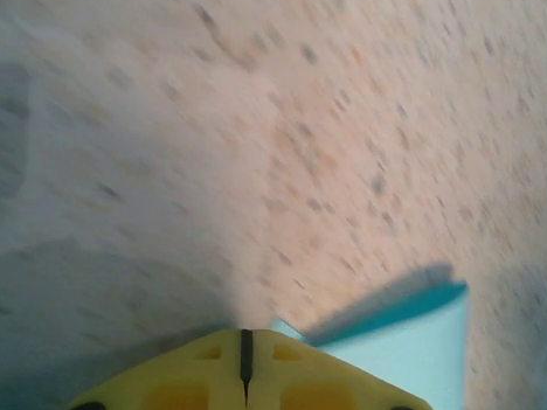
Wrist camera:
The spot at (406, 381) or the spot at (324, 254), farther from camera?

The spot at (406, 381).

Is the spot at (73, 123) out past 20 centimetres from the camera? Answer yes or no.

No.

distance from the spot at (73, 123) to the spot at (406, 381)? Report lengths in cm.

11.3 centimetres.

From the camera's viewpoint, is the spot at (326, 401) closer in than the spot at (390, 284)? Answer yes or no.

Yes.

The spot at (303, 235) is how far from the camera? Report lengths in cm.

10.4 centimetres.

